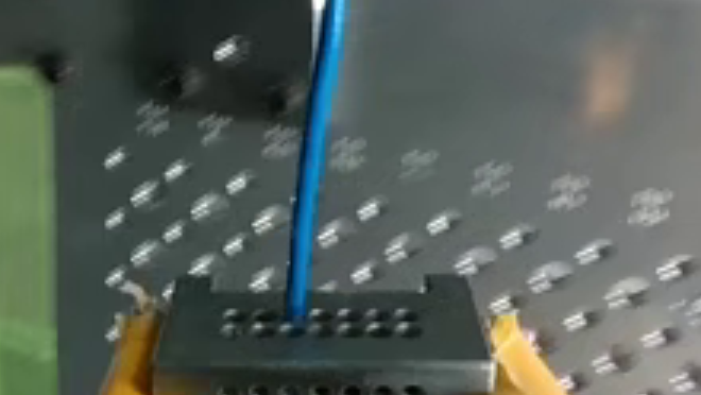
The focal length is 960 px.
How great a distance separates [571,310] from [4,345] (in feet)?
0.62

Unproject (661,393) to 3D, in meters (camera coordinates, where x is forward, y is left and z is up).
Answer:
(0.264, -0.084, -0.053)

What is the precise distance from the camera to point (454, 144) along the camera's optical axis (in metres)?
0.26

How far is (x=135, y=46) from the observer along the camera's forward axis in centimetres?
27.2

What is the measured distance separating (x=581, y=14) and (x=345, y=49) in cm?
6.1

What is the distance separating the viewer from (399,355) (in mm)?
115

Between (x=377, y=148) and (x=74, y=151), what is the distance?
0.10 metres

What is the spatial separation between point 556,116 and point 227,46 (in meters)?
0.09

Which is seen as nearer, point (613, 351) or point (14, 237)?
point (613, 351)

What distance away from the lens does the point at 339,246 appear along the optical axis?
10.87 inches

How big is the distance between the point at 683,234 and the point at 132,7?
16.0 cm

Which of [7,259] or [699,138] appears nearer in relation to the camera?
[699,138]

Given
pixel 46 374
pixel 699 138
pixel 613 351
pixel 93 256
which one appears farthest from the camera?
pixel 46 374

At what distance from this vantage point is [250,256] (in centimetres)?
28.6

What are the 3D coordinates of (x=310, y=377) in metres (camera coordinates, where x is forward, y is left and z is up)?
(0.114, 0.005, -0.021)

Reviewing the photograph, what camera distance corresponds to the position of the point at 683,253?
0.25 m

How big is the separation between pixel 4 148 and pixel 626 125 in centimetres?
18.5

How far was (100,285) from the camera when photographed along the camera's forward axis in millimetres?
304

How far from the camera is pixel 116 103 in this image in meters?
0.28

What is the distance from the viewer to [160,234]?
292mm

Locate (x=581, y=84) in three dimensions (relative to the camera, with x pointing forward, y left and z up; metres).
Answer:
(0.244, -0.058, 0.028)

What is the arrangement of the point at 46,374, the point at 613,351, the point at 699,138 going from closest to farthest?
1. the point at 699,138
2. the point at 613,351
3. the point at 46,374

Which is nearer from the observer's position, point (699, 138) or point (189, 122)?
point (699, 138)
